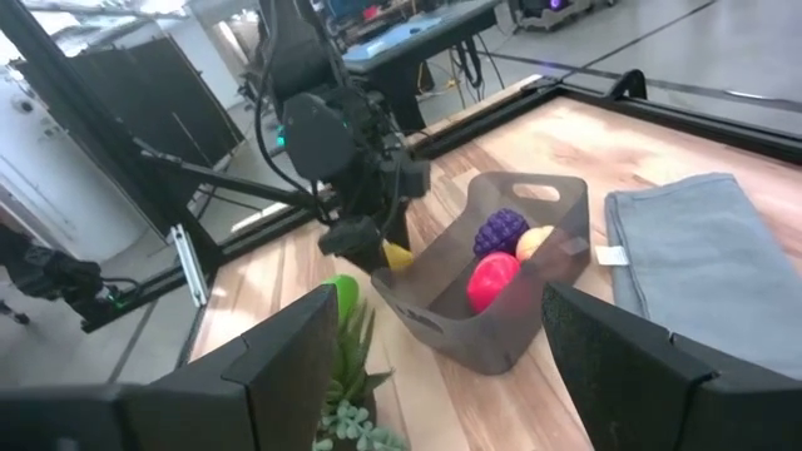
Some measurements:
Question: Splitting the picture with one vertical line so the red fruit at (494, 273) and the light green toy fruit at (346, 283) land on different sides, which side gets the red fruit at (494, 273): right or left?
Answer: Right.

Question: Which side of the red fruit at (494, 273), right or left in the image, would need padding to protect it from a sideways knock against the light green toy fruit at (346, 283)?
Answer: Left.

